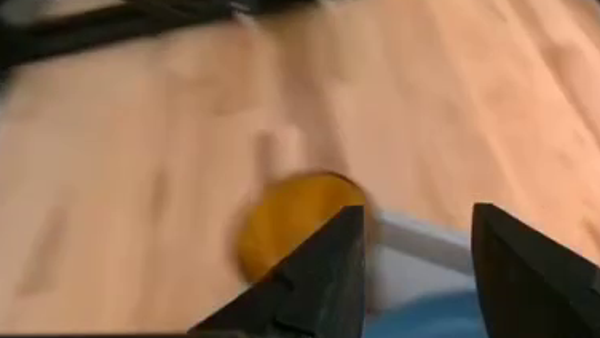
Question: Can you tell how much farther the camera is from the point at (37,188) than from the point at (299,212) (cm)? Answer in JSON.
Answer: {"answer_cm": 24.4}

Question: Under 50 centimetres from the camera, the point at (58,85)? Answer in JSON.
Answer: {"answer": false}

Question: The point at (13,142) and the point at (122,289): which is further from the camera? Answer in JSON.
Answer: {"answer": "point at (13,142)"}

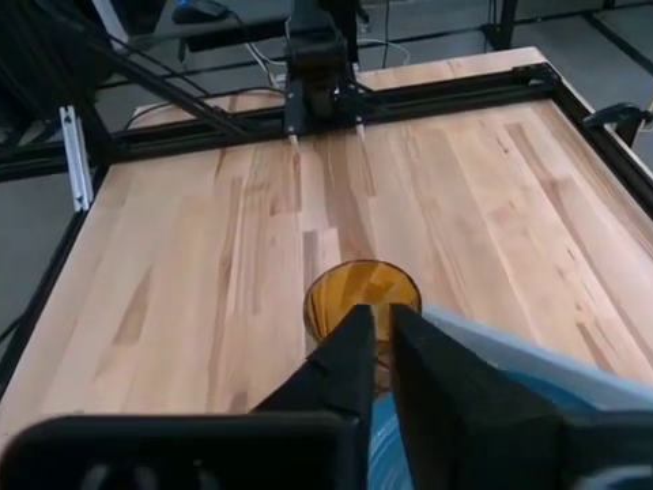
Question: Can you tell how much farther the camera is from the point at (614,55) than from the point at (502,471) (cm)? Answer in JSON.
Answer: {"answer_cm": 244.6}

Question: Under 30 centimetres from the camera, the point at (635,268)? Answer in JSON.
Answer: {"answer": false}

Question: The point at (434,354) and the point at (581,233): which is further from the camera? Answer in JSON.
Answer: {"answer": "point at (581,233)"}

